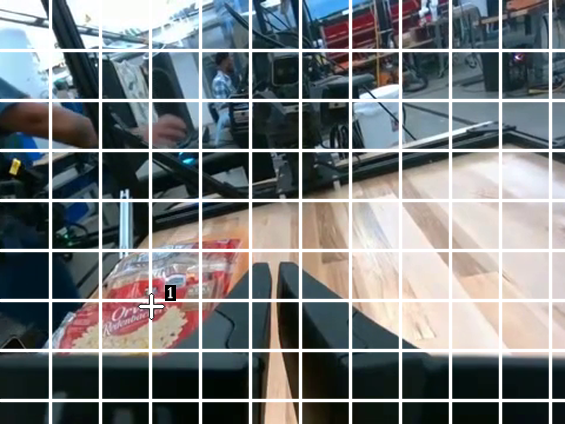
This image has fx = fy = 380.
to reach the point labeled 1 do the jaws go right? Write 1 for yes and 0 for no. 0
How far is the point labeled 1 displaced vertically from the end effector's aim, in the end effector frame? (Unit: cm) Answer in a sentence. In the eye-in-hand camera, the up/down gap between the gripper's aim and the point labeled 1 is 17.0 cm down.
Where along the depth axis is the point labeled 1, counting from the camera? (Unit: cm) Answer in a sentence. In camera coordinates, the point labeled 1 has a depth of 38.9 cm.
